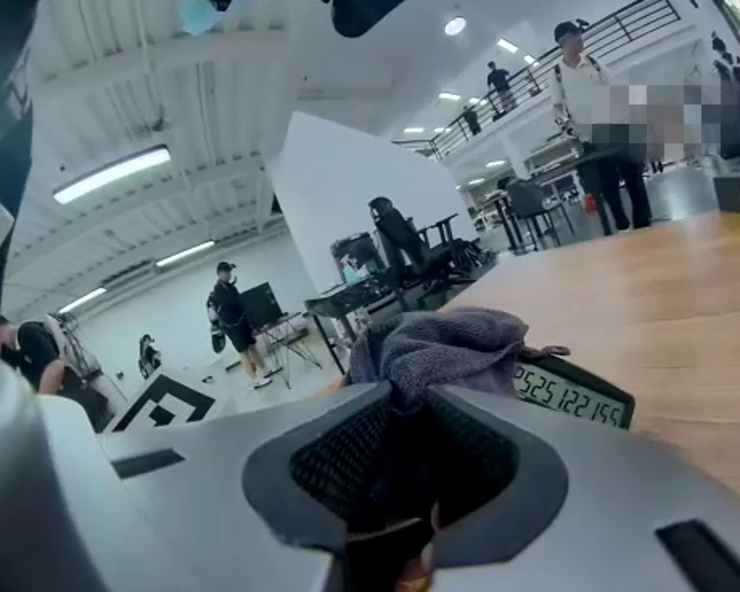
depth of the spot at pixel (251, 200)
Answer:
13.6 ft
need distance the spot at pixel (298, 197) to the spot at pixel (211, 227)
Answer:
7.5 ft
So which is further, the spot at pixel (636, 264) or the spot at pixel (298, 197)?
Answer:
the spot at pixel (298, 197)
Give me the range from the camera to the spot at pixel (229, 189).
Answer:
11.1 ft
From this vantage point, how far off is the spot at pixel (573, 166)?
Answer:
2.8 ft
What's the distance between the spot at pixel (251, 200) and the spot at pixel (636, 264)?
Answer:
16.3 ft
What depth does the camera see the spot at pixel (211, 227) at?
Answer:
13.4 ft
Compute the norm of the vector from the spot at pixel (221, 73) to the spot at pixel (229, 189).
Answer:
7.2 ft
